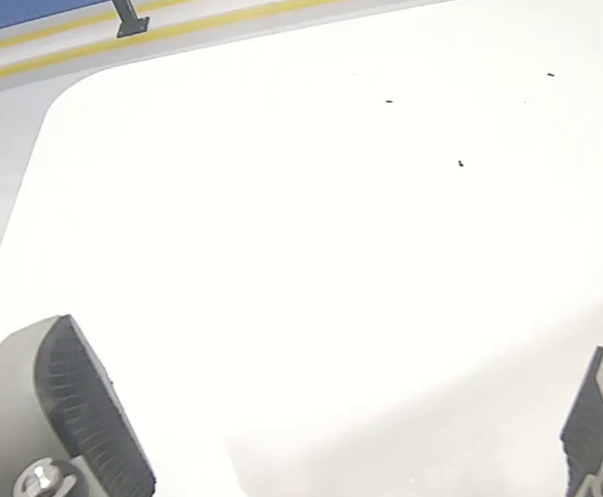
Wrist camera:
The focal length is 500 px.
**Work out how far the point at 414,84 is from the camera's viewpoint. A rough figure will do. Don't use digits.**
Thirteen inches

**The point at 23,132 closer than the point at 242,455? Return a boolean.**
False

**What distance is the point at 567,299 from the camera at? A rough figure will do. Don't use digits.**
Eight inches

**Tell me the distance between the camera and the point at 442,14. A rough figure will do. Don't use digits.**
Sixteen inches

**Where along the depth axis is the point at 138,48, counting from the camera? A rough figure will do. Don't use digits.**
Ninety-two inches

